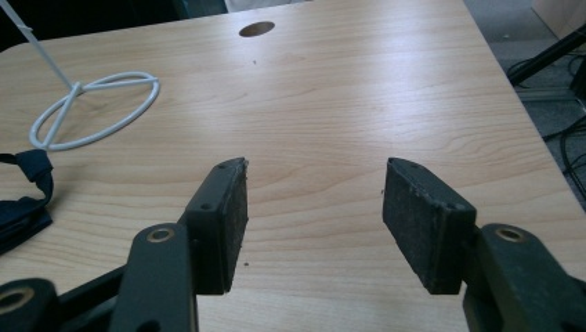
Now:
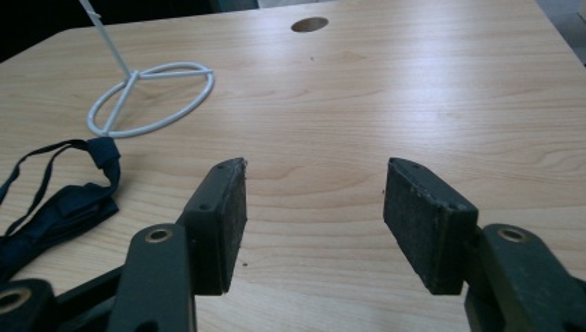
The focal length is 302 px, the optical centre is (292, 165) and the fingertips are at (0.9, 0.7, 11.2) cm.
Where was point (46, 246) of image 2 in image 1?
out of view
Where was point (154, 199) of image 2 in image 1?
[89, 208]
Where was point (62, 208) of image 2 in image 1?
out of view
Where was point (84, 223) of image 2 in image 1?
[15, 237]
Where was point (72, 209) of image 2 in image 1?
[2, 223]
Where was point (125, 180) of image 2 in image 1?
[61, 191]
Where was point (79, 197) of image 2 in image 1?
[8, 210]
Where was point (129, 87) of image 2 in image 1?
[69, 100]
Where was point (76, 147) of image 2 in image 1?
[4, 161]
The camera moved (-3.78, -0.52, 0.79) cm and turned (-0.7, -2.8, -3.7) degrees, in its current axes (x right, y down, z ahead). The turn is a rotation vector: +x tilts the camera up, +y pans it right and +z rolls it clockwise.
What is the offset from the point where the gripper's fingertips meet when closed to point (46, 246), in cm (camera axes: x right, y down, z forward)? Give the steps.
Match in image 1: out of view, so can't triangulate
Estimated depth ~ 19.3 cm
Right of the camera ~ -15.9 cm
Down from the camera ~ 5.2 cm
Offset = (right, down, depth) - fingertips = (-15.9, 5.2, 19.3) - (0.9, 0.7, 11.2) = (-16.8, 4.5, 8.1) cm
Is that point where the fingertips would close? no
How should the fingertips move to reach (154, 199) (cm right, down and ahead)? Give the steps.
Match in image 1: (89, 208)
Lens distortion: small
With the camera's turn undone = (89, 208) rotated by (0.7, 2.8, 3.7) degrees = (108, 191)
Disparity in x = 108 - 154 = -46 px
Pixels from centre = 108 - 292 = -184 px
Depth = (focal length * move right - pixels from centre * move ahead) / disparity = (302 * (-3.78) - (-184) * 0.79) / (-46) = (-1141.56 - (-145.36)) / (-46) = -996.2 / (-46) = 21.7 cm
Right of the camera = (x - centre x) * depth / focal length = (154 - 292) * 21.7 / 302 = -9.9 cm
Down from the camera = (y - centre y) * depth / focal length = (199 - 165) * 21.7 / 302 = 2.4 cm
Offset = (right, down, depth) - fingertips = (-9.9, 2.4, 21.7) - (0.9, 0.7, 11.2) = (-10.8, 1.7, 10.5) cm
Is that point where the fingertips would close? no
